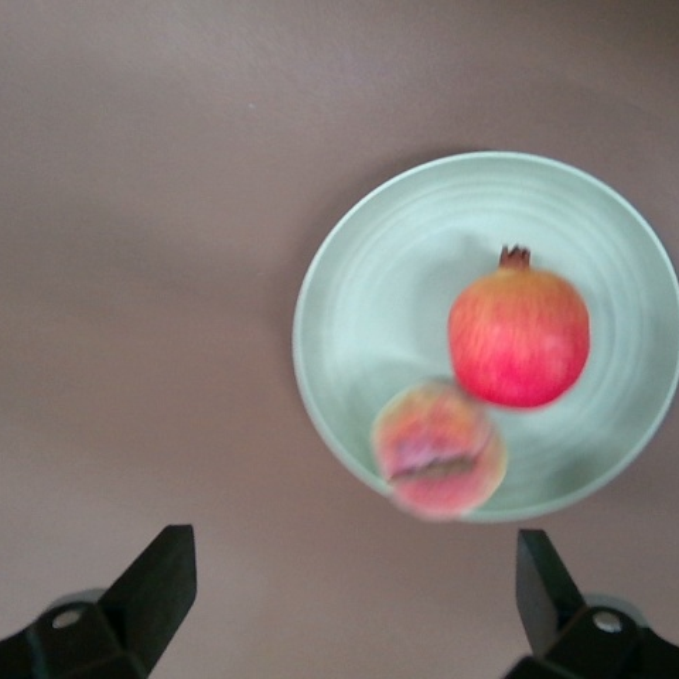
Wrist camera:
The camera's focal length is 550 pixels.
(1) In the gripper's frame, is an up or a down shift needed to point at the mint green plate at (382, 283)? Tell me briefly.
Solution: Shift up.
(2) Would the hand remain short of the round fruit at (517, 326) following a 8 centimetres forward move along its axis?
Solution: Yes.
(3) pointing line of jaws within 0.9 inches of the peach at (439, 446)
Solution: No.
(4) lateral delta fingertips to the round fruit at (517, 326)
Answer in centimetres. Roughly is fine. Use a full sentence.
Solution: The left/right displacement of the round fruit at (517, 326) relative to the tool tip is 7 centimetres to the right.
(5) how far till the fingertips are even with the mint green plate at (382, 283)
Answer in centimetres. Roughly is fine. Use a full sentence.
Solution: The approach depth from the fingertips to the mint green plate at (382, 283) is about 18 centimetres.
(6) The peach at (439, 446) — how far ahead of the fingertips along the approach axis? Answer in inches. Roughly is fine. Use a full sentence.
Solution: Measured along the approach axis, the fingertips are short of the peach at (439, 446) by 5 inches.
